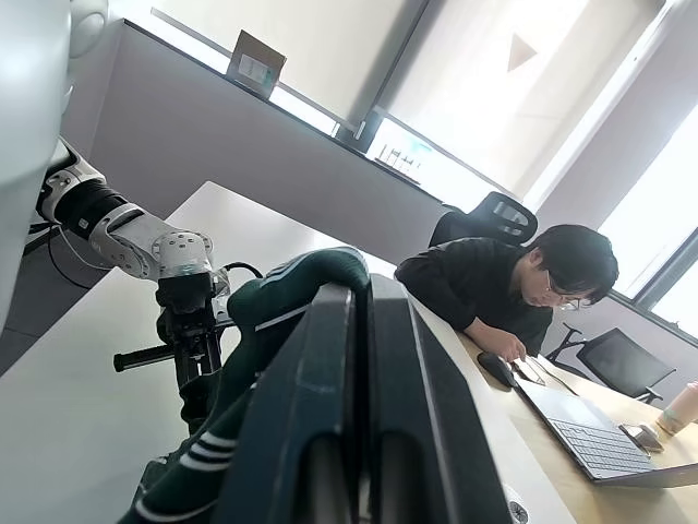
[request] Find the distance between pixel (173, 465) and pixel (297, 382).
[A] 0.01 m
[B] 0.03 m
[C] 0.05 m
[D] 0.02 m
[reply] C
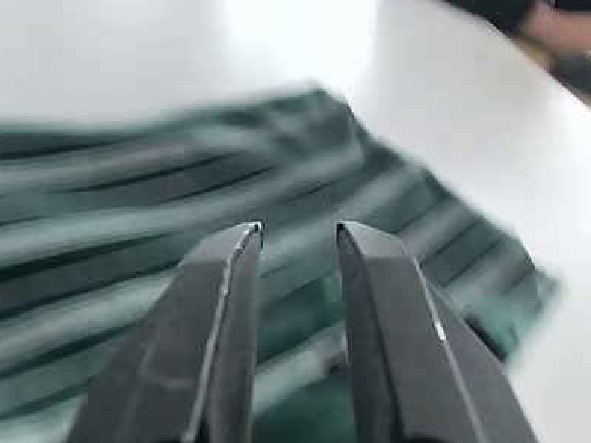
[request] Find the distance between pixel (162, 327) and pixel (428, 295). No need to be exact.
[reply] 0.04 m.
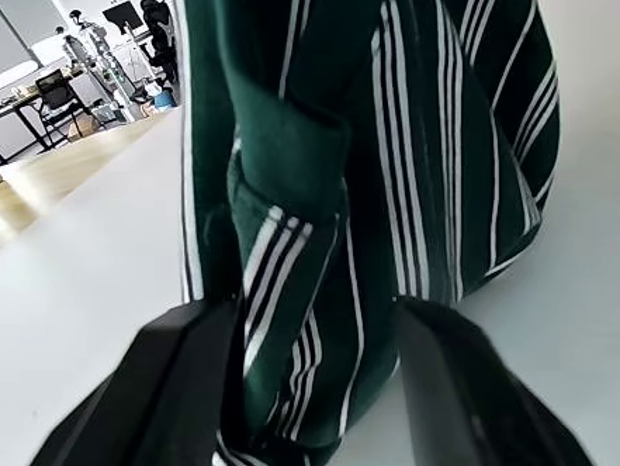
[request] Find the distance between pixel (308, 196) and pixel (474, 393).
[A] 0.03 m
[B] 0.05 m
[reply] B
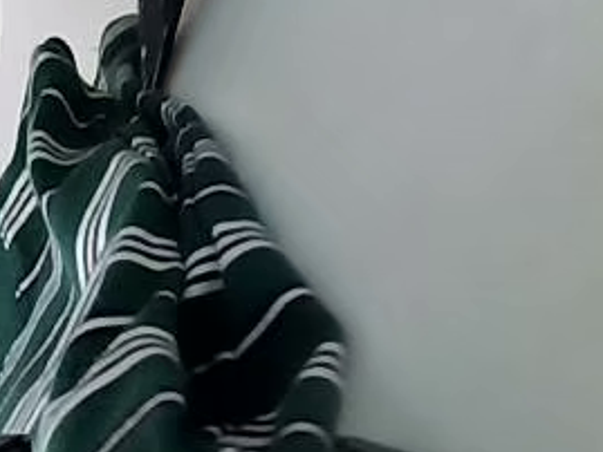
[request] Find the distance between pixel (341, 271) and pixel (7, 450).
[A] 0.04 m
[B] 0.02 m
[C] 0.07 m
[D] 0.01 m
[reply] C
